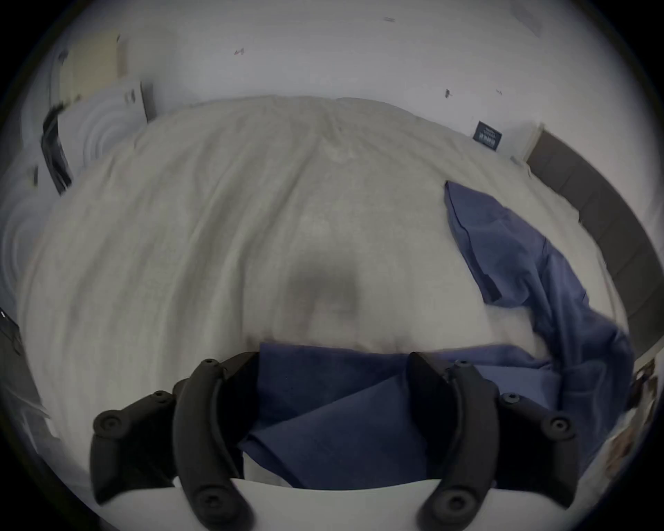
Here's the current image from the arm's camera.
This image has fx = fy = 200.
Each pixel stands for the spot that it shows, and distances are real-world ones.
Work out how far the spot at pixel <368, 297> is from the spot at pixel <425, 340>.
46 mm.
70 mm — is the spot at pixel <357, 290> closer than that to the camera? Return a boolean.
False
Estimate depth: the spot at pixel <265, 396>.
88 mm.
